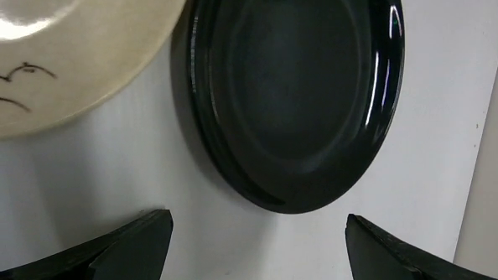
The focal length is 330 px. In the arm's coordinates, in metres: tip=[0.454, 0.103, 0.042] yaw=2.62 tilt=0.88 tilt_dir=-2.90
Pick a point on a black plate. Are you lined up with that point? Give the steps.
Black plate: at (298, 89)
Where the gripper would land if lowered vertically: (216, 201)
Gap right in the image ≈ 0.051 m
Gap up in the image ≈ 0.056 m
Image right, in the arm's axes = (cos(yaw), sin(yaw)) = (cos(2.62), sin(2.62)) = (-0.867, 0.498)
Image up, in the arm's axes = (-sin(yaw), cos(yaw)) = (-0.498, -0.867)
Move = gap right × image right + gap up × image up = 0.051 × (-0.867, 0.498) + 0.056 × (-0.498, -0.867) = (-0.072, -0.023) m
Target = tip + move = (0.454, 0.103) + (-0.072, -0.023) = (0.382, 0.080) m
Distance to move = √((-0.072)² + (-0.023)²) = 0.076 m
Lined up (within 0.02 m)? 0.076 ≥ 0.02, so no
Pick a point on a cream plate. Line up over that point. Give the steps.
Cream plate: at (67, 47)
Where the gripper would land if lowered vertically: (216, 201)
Gap right in the image ≈ -0.059 m
Gap up in the image ≈ 0.072 m
Image right, in the arm's axes = (cos(yaw), sin(yaw)) = (cos(2.62), sin(2.62)) = (-0.867, 0.498)
Image up, in the arm's axes = (-sin(yaw), cos(yaw)) = (-0.498, -0.867)
Move = gap right × image right + gap up × image up = -0.059 × (-0.867, 0.498) + 0.072 × (-0.498, -0.867) = (0.015, -0.092) m
Target = tip + move = (0.454, 0.103) + (0.015, -0.092) = (0.469, 0.011) m
Distance to move = √(0.015² + (-0.092)²) = 0.093 m
Lined up to begin with (within 0.02 m)? 0.093 ≥ 0.02, so no
